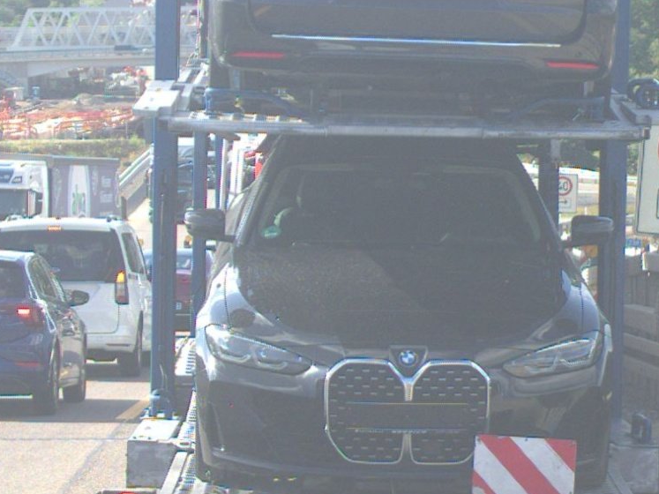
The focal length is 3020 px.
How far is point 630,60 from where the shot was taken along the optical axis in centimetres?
1304

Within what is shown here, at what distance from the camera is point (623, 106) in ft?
44.2

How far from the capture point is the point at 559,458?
12.4 metres

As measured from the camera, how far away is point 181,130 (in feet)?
43.9

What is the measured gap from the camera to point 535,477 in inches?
488

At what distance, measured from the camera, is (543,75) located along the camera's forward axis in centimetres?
1304

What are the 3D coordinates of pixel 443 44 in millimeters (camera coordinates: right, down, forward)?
(490, -868, 13037)

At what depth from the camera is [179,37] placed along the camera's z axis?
15964mm

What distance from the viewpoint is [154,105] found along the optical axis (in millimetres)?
13089

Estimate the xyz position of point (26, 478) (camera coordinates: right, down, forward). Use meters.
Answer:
(-1.90, 1.44, 18.93)

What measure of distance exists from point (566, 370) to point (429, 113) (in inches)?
71.4

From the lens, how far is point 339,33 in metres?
13.1

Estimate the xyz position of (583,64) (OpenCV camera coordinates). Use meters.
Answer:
(1.10, -0.78, 13.07)

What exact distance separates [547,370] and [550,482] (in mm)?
560
